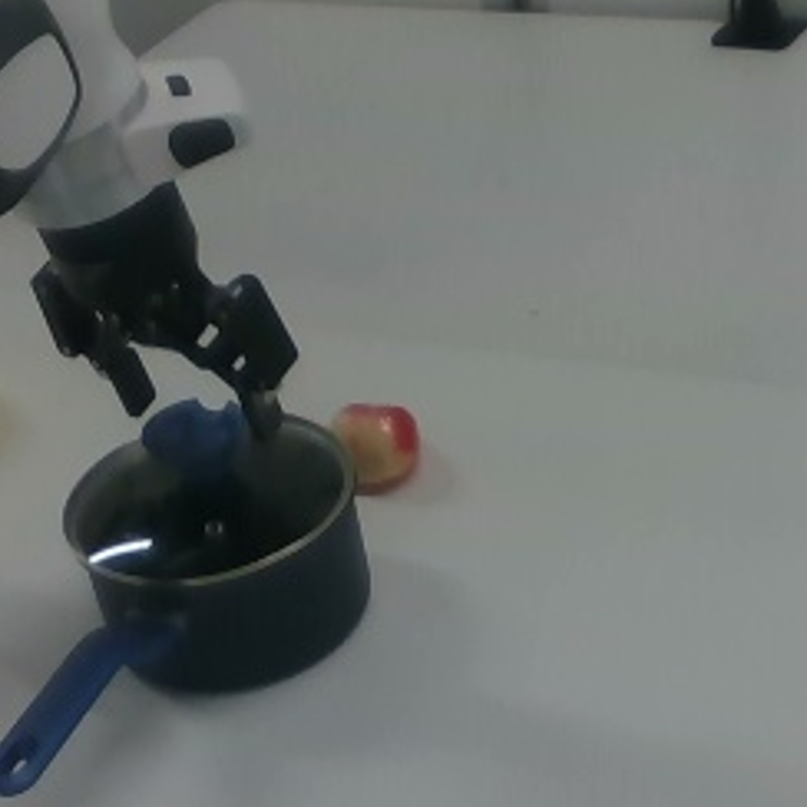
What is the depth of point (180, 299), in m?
1.047
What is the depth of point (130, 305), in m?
1.072
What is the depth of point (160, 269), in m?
1.030
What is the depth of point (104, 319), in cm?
107.8
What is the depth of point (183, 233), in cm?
103.9
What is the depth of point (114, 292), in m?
1.029
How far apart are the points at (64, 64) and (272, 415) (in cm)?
25.4
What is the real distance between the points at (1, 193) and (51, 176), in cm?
8.3
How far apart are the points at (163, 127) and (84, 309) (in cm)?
18.0
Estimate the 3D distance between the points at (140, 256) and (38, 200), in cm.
6.1
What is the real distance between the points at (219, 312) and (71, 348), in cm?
13.5
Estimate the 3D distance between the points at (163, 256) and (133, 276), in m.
0.018
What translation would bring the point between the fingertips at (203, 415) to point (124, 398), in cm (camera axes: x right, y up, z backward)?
-4.6, 1.0, -0.6
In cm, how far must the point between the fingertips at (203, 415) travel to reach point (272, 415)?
5.9
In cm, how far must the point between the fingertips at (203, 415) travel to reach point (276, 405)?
6.0
